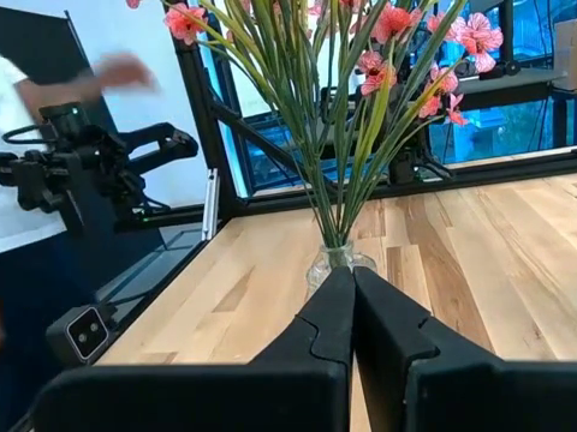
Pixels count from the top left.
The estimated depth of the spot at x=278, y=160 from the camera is 0.772 metres.
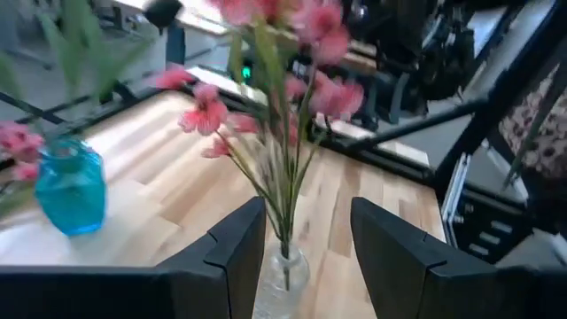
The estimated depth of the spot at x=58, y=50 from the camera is 0.319 metres.
